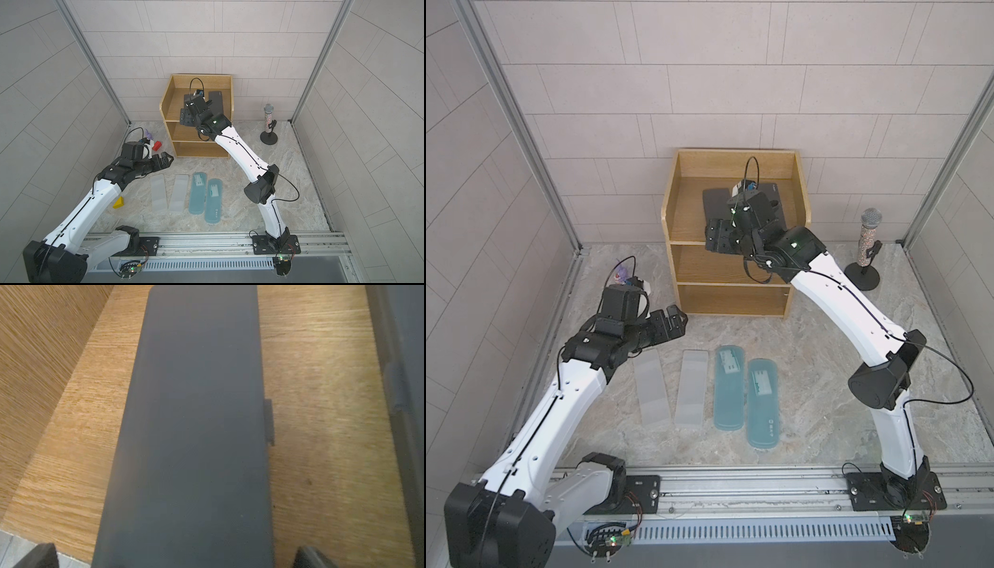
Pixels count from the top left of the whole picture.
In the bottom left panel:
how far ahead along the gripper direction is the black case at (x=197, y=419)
4.0 cm
